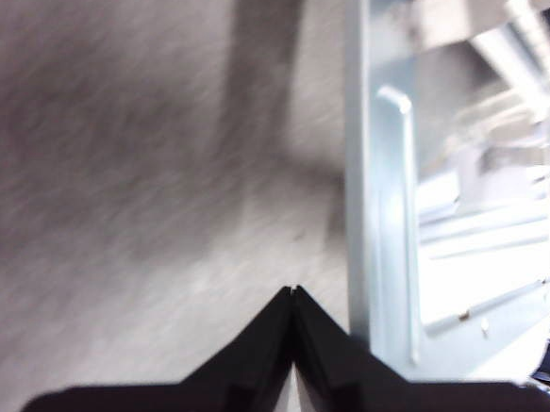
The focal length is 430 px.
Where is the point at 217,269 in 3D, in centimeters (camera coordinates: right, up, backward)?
(-2.2, -2.4, -16.2)

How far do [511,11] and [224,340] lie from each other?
7.67 inches

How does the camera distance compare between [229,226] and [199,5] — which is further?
[229,226]

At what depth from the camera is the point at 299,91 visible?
180 millimetres

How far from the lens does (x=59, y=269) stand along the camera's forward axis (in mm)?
120

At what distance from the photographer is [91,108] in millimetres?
120

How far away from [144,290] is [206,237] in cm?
2.8

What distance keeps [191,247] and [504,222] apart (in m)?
0.22

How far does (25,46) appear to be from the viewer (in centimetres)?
10.6

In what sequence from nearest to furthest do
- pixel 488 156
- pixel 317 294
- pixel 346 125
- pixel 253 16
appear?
pixel 346 125
pixel 253 16
pixel 317 294
pixel 488 156

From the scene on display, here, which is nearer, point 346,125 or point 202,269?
point 346,125

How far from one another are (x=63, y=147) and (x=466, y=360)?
0.18 metres

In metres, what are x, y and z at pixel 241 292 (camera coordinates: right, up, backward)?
(-0.014, -0.035, -0.174)

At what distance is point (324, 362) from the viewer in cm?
8.4

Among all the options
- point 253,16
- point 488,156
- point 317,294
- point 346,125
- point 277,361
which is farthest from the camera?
point 488,156

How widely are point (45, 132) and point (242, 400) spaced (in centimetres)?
8.6

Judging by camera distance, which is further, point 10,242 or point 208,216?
point 208,216

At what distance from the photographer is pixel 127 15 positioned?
12.3 cm

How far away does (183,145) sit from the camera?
0.14 meters

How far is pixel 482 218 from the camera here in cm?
25.7

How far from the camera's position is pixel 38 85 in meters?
0.11

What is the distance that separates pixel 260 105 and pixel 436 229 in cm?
11.2

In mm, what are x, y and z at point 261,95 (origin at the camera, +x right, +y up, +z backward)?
(-5, 42, -165)
